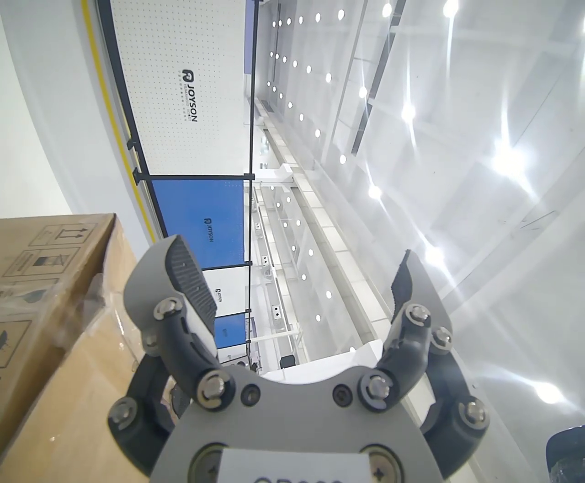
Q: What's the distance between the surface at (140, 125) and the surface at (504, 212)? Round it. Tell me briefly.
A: It comes to 749 centimeters.
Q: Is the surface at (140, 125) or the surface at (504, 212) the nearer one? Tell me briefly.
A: The surface at (140, 125) is nearer the lens.
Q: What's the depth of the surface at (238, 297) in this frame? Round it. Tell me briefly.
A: Approximately 379 centimeters.
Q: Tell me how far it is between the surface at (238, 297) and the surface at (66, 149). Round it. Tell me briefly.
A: 308 centimeters
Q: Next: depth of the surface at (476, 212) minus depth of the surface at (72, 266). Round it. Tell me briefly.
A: By about 569 centimeters.
